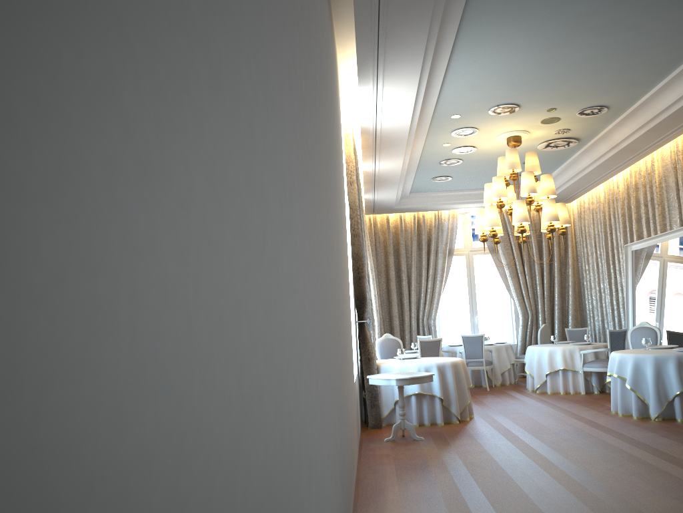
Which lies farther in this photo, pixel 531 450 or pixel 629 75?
pixel 629 75

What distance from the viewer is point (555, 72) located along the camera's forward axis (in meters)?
7.20

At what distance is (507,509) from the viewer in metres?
4.32

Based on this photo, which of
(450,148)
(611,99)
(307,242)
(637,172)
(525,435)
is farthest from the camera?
(637,172)

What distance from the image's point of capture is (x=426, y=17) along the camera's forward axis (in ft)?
17.2

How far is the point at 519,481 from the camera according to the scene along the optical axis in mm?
5042

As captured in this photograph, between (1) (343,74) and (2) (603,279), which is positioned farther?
(2) (603,279)

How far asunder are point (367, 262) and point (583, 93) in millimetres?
3686

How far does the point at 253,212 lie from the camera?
3.72 feet

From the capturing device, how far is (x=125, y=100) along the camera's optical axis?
1.78 feet

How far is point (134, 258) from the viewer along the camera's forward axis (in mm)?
544

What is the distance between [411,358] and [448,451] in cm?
277

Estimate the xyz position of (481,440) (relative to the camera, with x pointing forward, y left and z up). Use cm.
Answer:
(682, -162, -212)

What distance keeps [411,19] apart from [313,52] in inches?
106

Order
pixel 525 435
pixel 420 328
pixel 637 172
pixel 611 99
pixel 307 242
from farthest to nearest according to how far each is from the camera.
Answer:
pixel 420 328 > pixel 637 172 > pixel 611 99 > pixel 525 435 > pixel 307 242

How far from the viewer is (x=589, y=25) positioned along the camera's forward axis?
608 centimetres

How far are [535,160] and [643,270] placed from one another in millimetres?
2959

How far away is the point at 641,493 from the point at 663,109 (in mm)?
5661

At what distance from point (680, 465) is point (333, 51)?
4.94 m

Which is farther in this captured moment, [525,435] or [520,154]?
[520,154]

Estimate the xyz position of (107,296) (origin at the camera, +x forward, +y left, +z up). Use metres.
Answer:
(0.48, 0.19, -0.03)

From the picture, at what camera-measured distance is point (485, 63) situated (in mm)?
6858

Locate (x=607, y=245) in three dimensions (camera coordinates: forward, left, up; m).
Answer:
(12.55, -5.64, 0.23)
